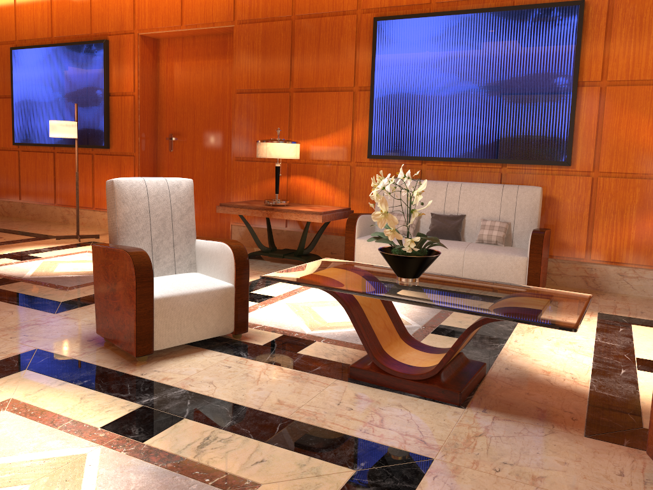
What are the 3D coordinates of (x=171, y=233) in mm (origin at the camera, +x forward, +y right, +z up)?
(3511, -961, -67)

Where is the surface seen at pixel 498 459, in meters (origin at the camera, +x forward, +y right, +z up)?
(2.18, 0.66, -0.91)

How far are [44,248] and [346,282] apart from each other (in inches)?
185

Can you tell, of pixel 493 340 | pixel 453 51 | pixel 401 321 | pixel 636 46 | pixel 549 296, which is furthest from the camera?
pixel 453 51

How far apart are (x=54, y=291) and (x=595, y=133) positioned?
15.7 ft

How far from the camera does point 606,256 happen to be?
16.8ft

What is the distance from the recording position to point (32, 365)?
293cm

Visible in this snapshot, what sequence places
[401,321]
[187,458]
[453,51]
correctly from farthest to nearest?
[453,51] → [401,321] → [187,458]

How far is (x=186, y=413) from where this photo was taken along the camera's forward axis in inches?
96.9

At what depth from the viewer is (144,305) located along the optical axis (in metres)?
2.98

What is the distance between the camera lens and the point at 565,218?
5233 millimetres

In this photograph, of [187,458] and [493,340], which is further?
[493,340]

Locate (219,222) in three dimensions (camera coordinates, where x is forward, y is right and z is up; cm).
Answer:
(751, -143, -1)

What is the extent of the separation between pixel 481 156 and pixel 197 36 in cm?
413

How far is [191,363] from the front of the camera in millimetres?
3040

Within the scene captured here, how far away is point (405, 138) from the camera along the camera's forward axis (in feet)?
19.1

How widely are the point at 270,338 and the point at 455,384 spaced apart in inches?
49.2

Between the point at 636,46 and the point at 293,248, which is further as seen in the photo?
the point at 293,248

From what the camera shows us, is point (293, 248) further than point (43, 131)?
No

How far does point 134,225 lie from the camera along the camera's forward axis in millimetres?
3350

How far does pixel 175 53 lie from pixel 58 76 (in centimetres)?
183

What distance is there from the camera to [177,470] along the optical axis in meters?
2.02

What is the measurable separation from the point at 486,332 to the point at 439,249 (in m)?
1.36
